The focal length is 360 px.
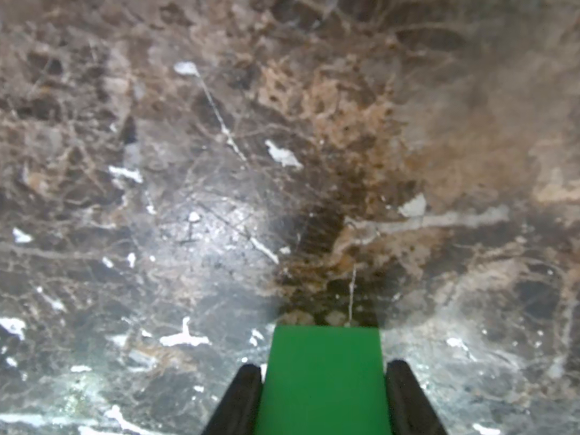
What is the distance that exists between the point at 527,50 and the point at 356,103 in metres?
0.038

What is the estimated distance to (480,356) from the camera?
111 millimetres

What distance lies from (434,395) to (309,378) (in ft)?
0.169

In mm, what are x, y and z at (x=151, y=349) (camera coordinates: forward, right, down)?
(127, -44, 39)

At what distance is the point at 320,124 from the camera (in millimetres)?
84

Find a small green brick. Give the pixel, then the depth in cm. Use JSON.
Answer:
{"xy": [323, 414], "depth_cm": 8.9}

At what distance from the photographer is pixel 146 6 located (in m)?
0.078

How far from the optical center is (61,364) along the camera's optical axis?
135 millimetres

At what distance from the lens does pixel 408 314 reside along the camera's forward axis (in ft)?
0.350

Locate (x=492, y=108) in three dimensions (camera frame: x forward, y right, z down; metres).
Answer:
(0.077, 0.047, -0.023)

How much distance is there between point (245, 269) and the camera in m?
0.107

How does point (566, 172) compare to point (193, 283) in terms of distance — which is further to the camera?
point (193, 283)

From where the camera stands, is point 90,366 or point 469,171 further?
point 90,366

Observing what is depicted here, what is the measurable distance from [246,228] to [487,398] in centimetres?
9.5

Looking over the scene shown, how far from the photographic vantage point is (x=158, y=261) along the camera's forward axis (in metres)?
0.109

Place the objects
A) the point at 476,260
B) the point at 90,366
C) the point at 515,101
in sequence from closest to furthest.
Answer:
the point at 515,101, the point at 476,260, the point at 90,366

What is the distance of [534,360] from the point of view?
109 mm

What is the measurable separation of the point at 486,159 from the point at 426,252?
28 millimetres
